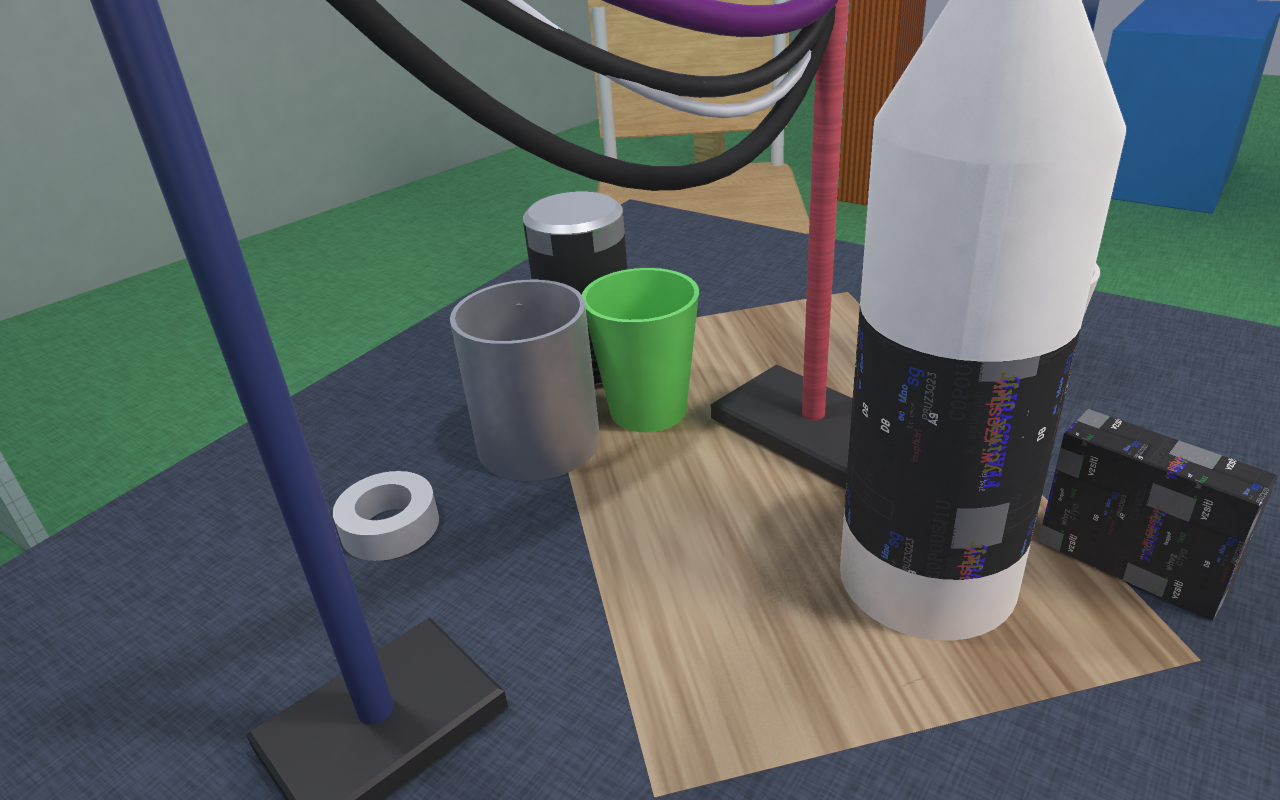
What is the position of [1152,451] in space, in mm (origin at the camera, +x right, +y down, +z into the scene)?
(240, 24, 422)

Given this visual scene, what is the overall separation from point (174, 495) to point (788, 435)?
38.3cm

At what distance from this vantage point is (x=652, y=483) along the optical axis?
0.542 m

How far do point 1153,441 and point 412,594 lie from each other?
377 millimetres

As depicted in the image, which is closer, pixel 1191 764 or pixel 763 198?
pixel 1191 764

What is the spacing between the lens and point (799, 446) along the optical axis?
0.539m

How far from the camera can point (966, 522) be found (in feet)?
1.273

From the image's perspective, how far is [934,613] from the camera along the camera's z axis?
1.379 feet

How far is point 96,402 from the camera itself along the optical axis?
7.491 ft

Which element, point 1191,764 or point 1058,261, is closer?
point 1058,261

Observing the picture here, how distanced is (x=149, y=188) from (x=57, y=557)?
2.755 meters

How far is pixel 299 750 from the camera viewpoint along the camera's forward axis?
38.4 centimetres

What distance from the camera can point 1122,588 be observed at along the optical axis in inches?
17.66

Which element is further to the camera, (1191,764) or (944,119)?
(1191,764)

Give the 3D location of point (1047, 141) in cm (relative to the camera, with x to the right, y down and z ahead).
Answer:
(13.5, -8.6, 30.0)

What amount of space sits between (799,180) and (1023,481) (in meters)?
3.011

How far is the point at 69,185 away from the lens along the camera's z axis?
8.905ft
